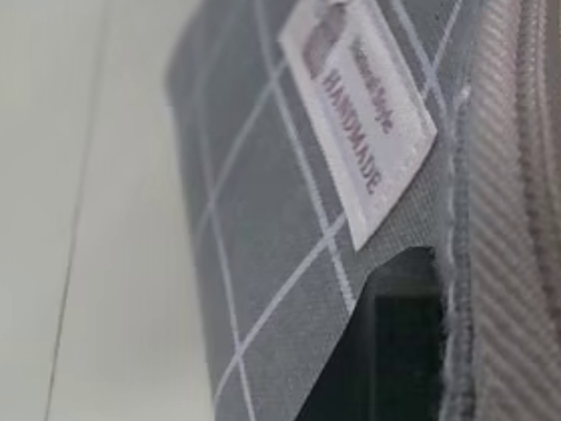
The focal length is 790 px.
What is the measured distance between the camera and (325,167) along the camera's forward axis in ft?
0.45

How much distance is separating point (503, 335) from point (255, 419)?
86 millimetres

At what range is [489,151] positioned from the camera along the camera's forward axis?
0.233 ft

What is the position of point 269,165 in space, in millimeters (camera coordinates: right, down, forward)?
(-2, -9, 157)

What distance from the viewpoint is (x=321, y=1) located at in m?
0.16

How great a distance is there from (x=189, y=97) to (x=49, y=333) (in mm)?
98

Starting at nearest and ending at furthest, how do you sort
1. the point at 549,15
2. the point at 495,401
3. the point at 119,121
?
the point at 495,401, the point at 549,15, the point at 119,121

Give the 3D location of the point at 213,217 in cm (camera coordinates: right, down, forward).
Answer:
(-1.4, 0.1, 17.8)

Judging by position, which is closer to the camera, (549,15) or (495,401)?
(495,401)

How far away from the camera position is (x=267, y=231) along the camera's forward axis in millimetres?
151

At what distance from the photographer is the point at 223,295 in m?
0.16

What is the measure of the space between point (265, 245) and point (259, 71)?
0.141ft

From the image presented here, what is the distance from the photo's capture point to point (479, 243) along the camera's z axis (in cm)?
6.6

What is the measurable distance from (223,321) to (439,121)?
69 millimetres

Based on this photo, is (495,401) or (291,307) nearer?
(495,401)

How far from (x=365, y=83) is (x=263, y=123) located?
3.8 centimetres

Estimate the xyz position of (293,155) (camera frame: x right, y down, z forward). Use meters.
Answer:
(0.003, -0.010, 0.149)

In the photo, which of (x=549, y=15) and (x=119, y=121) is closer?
(x=549, y=15)

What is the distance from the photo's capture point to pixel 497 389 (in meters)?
0.06

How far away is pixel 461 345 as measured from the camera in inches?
2.47

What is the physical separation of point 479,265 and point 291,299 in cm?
7.3

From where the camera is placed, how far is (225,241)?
168mm

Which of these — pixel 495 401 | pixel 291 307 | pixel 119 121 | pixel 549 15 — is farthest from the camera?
pixel 119 121
